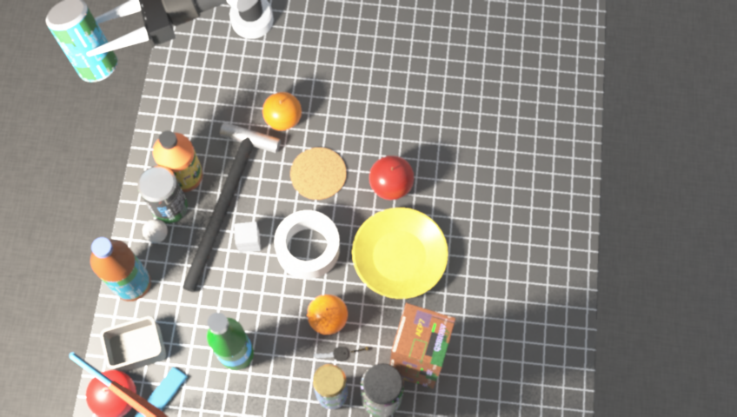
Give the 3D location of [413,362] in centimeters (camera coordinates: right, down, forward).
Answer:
(7.0, 24.0, 149.6)

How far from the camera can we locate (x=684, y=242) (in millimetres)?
2530

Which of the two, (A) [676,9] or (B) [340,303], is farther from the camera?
(A) [676,9]

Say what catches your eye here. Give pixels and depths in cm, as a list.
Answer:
- coaster [318,173]: 177.9 cm
- can [330,386]: 151.5 cm

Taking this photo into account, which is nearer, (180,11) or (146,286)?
(180,11)

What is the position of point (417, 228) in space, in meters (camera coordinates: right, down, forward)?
(0.089, 0.037, 1.737)

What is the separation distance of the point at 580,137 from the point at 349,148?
43.3 cm

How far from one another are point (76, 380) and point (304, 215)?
3.340 ft

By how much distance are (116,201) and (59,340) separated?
0.39 meters

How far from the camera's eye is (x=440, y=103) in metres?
1.83

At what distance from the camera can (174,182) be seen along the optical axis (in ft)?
5.40

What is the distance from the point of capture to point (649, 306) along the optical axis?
2471 millimetres

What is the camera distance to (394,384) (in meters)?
1.51

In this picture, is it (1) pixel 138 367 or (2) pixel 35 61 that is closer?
(1) pixel 138 367

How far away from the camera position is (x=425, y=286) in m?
1.69

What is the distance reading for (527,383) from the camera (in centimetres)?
165.1

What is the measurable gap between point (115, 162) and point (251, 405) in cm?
117.5

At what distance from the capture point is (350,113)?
182.6 centimetres
